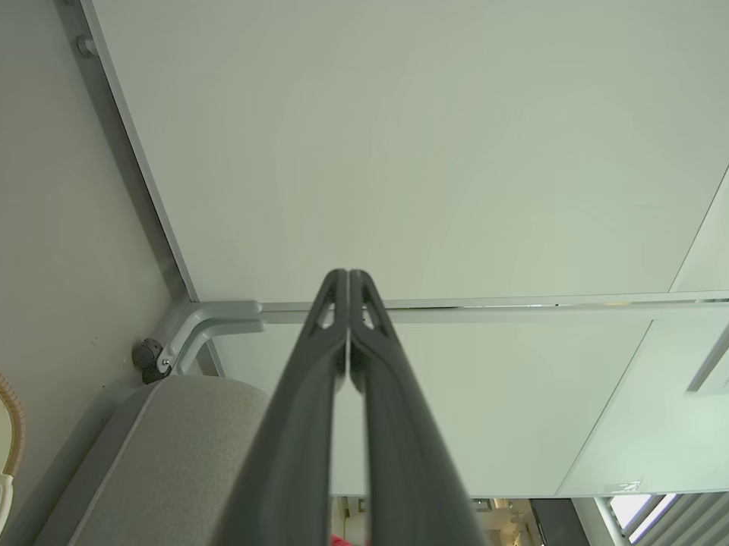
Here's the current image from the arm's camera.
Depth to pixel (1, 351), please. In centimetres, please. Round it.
49
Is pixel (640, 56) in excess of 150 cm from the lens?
no
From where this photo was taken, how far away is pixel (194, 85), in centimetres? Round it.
63
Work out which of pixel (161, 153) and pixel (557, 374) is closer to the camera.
pixel (161, 153)
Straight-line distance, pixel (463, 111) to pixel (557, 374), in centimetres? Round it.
84
